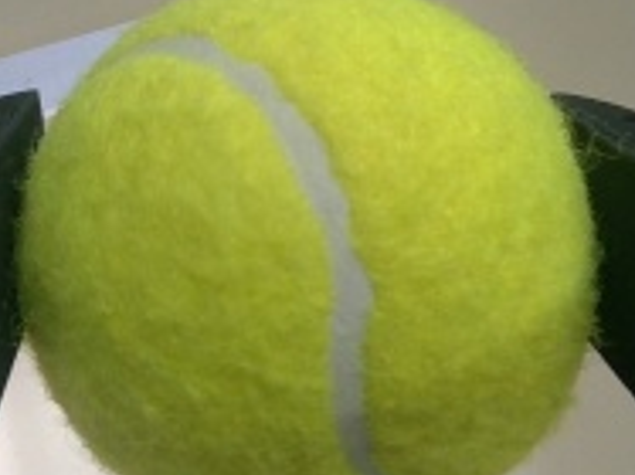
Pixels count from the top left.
Need depth of the spot at pixel x=117, y=296 from the camera. In cm, please. Number only.
7.7
what depth is the spot at pixel x=307, y=212 at
In cm, please. Number only.
7.0
What depth would a depth sensor at the camera report for the yellow tennis ball @ x=307, y=259, in cm? Number only.
7.1
what is distance of the spot at pixel x=310, y=381 to the camera
In cm, please. Number only.
7.4
